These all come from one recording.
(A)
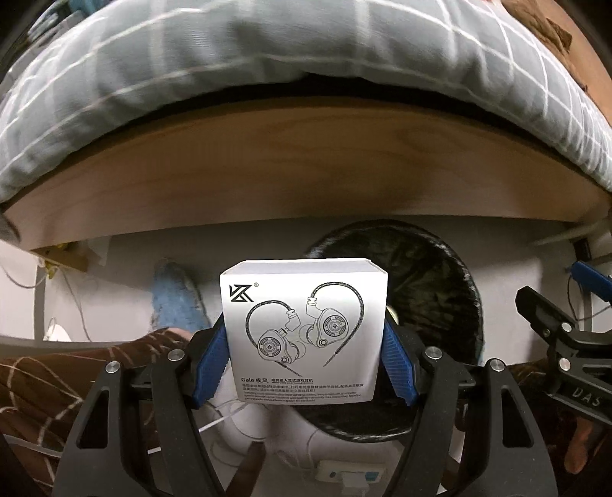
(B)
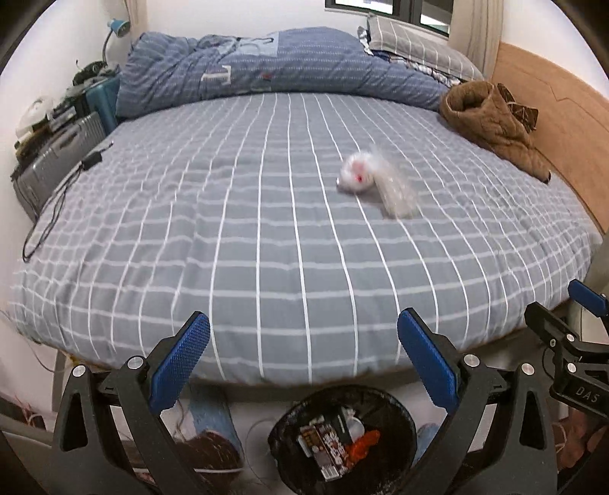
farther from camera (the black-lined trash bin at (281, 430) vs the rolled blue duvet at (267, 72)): The rolled blue duvet
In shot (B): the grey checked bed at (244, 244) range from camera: 28 centimetres
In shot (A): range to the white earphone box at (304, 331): 10 centimetres
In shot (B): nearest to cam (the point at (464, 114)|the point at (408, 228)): The point at (408, 228)
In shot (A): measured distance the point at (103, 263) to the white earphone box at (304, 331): 78 centimetres
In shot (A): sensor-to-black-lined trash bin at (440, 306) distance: 32 centimetres
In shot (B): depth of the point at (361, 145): 47 centimetres
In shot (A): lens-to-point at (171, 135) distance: 13 centimetres
